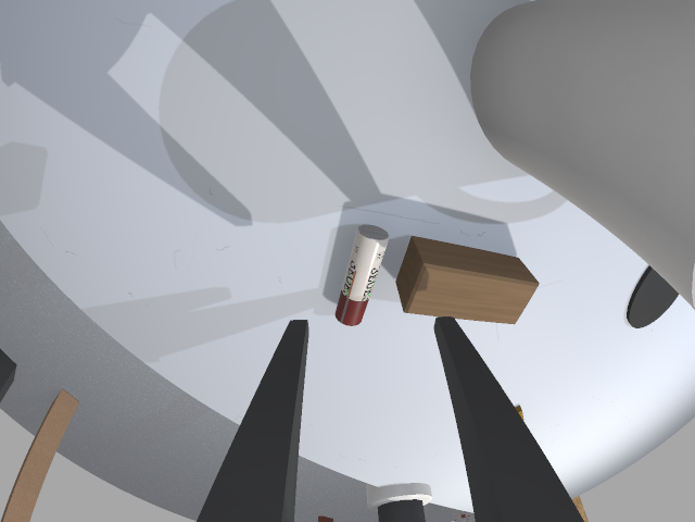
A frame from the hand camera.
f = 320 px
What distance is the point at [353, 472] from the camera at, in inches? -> 11.9in
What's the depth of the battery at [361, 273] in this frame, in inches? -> 5.5in
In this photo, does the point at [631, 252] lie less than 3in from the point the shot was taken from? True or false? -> false
